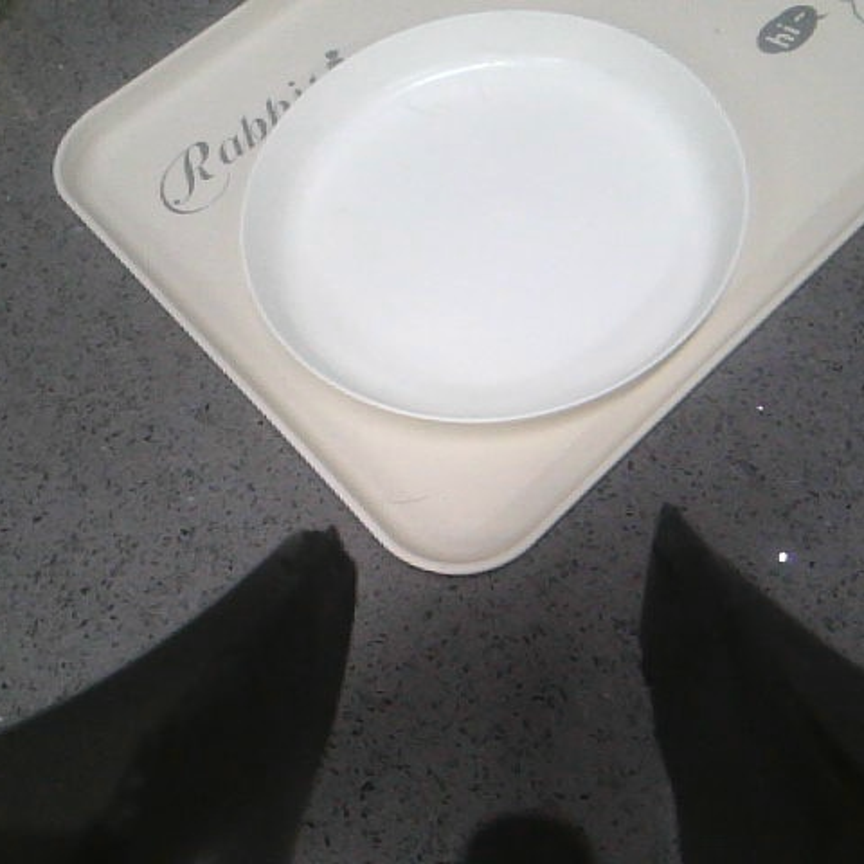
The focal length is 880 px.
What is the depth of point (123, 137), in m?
0.383
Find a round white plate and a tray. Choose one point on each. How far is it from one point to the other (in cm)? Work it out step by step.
Round white plate: at (494, 216), depth ≈ 34.0 cm
Tray: at (843, 94), depth ≈ 35.1 cm
Offset in the image plane ≈ 14.6 cm
Depth offset = 35.1 − 34.0 = 1.1 cm
Straight-line distance = √(offset in the image plane² + depth offset²) = √(14.6² + 1.1²) = 14.6 cm
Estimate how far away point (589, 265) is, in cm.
32.5
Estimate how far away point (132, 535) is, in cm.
30.0
